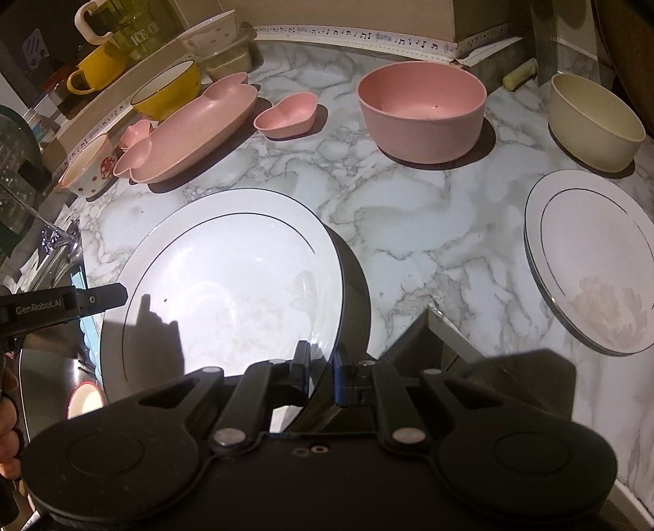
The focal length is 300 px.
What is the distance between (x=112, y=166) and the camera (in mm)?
395

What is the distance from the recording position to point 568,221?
0.590 ft

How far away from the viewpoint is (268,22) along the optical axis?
1.231ft

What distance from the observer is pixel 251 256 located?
0.674 feet

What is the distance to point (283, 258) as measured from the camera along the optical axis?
19.4cm

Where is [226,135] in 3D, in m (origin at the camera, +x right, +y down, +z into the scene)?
(-0.108, -0.164, 0.314)

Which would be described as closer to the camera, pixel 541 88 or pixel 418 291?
pixel 418 291

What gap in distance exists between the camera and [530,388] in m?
0.14

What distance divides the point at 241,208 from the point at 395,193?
0.400 ft

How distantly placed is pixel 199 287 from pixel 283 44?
1.372 feet

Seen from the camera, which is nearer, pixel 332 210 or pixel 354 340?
pixel 354 340

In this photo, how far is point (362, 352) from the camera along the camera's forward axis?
186 millimetres

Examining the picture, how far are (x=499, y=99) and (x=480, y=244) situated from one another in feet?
0.71

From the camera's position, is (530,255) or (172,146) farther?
(172,146)

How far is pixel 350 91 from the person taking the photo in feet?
1.08

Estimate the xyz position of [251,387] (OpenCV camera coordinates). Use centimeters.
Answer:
(-1.9, 3.0, 7.9)

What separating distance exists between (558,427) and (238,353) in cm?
17.5
